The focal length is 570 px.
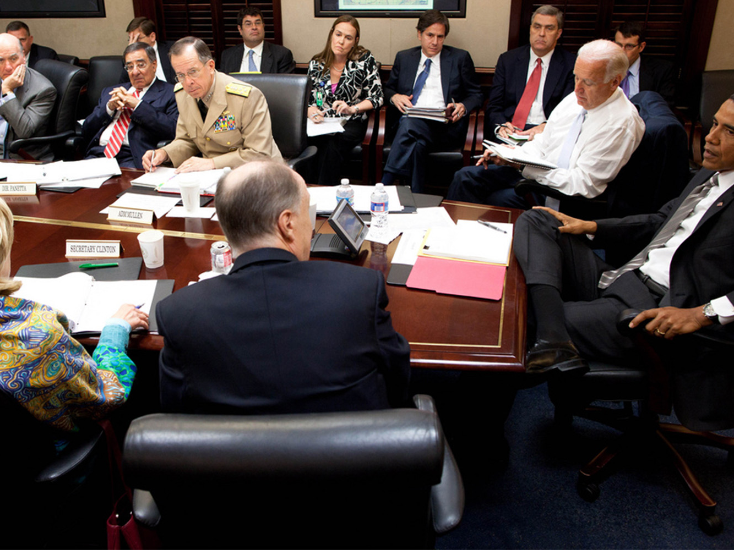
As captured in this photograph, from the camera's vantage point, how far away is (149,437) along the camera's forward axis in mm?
802

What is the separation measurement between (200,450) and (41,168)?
2.45 metres

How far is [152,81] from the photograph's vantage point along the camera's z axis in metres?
3.37

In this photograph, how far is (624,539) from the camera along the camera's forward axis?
1.71m

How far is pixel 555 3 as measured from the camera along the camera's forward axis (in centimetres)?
413

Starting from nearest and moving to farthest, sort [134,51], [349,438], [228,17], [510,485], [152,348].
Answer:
[349,438]
[152,348]
[510,485]
[134,51]
[228,17]

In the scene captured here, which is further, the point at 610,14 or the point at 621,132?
the point at 610,14

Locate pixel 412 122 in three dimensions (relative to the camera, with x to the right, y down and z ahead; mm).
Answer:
(311, -1031, 3848)

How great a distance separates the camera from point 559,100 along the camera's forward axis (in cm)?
387

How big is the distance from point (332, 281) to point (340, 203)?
0.87m

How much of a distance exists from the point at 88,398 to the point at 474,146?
3034 mm

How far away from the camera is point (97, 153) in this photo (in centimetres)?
349

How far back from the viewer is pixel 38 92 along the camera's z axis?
3644mm

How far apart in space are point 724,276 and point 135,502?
1.69 m

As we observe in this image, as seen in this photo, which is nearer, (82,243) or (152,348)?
(152,348)

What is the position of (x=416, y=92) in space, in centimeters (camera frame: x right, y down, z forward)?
(37, -135, 418)

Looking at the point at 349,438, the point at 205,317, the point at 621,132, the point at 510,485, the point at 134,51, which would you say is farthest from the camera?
the point at 134,51

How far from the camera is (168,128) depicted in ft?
10.6

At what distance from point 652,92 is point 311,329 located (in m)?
2.62

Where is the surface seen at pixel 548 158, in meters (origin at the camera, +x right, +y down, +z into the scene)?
(0.96, -0.62, 2.99)

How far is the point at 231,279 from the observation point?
3.52ft

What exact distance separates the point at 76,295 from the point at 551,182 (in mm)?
2096

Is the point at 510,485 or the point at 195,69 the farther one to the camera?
the point at 195,69
